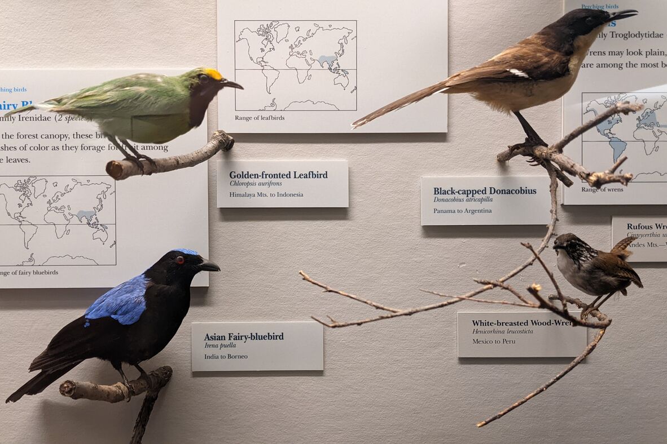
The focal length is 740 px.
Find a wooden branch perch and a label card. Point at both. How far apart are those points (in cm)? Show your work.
Wooden branch perch: pixel (556, 175), depth ≈ 58.9 cm
Label card: pixel (485, 199), depth ≈ 64.6 cm
Offset in the image plane ≈ 4.7 cm
Depth offset = 64.6 - 58.9 = 5.7 cm
Straight-line distance = sqrt(offset in the image plane^2 + depth offset^2) = sqrt(4.7^2 + 5.7^2) = 7.4 cm
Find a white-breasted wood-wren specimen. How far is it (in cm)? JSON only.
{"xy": [595, 268], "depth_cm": 57.0}
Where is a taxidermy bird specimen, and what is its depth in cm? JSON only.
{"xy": [525, 69], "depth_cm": 58.8}
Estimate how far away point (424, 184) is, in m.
0.650
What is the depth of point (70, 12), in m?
0.653
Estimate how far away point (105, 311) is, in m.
0.596
